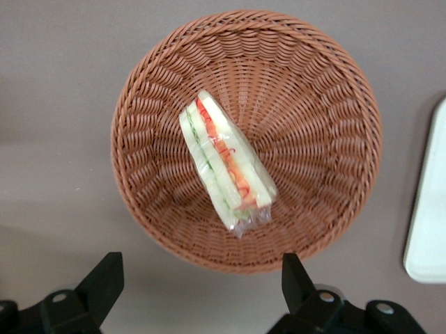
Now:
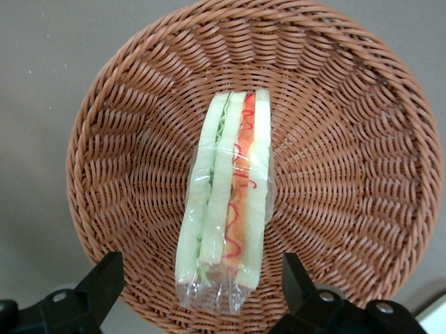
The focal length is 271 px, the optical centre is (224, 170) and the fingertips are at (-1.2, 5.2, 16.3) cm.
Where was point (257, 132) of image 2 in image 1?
[214, 119]
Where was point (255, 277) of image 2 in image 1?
[266, 196]
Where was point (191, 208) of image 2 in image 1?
[209, 188]
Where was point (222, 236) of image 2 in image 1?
[235, 190]
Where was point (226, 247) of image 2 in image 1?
[240, 194]
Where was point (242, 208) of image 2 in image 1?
[235, 167]
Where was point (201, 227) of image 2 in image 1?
[221, 194]
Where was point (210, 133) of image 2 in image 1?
[191, 141]
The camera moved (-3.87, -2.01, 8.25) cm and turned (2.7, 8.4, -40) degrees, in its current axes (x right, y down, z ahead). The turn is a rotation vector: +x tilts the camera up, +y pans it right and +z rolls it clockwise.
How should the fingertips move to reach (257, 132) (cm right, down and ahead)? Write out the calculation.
Match in image 1: (214, 119)
Lens distortion: small
Corrected for the turn = (214, 119) rotated by (-2.7, -8.4, 40) degrees = (208, 123)
Parallax in x = 208 - 257 = -49 px
Pixels from centre = 208 - 224 = -16 px
Depth = (focal length * move right - pixels from centre * move ahead) / parallax = (271 * (-3.87) - (-16) * 8.25) / (-49) = (-1048.77 - (-132)) / (-49) = -916.77 / (-49) = 18.7 cm
Right of the camera = (x - centre x) * depth / focal length = (257 - 224) * 18.7 / 271 = 2.3 cm
Down from the camera = (y - centre y) * depth / focal length = (132 - 170) * 18.7 / 271 = -2.6 cm
Offset = (right, down, depth) - fingertips = (2.3, -2.6, 18.7) - (-1.2, 5.2, 16.3) = (3.5, -7.8, 2.4) cm
If I closed now, would that point be between the fingertips? no
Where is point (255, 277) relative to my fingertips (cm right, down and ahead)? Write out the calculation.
Match in image 1: (266, 196)
Lens distortion: small
Corrected for the turn = (266, 196) rotated by (-2.7, -8.4, 40) degrees = (198, 215)
Parallax in y = 215 - 277 = -62 px
Pixels from centre = 215 - 170 = 45 px
Depth = (focal length * move down - pixels from centre * move ahead) / parallax = (271 * (-2.01) - 45 * 8.25) / (-62) = (-544.71 - 371.25) / (-62) = -915.96 / (-62) = 14.8 cm
Right of the camera = (x - centre x) * depth / focal length = (255 - 224) * 14.8 / 271 = 1.7 cm
Down from the camera = (y - centre y) * depth / focal length = (277 - 170) * 14.8 / 271 = 5.8 cm
Offset = (right, down, depth) - fingertips = (1.7, 5.8, 14.8) - (-1.2, 5.2, 16.3) = (2.9, 0.6, -1.5) cm
If I closed now, would that point be between the fingertips? maybe
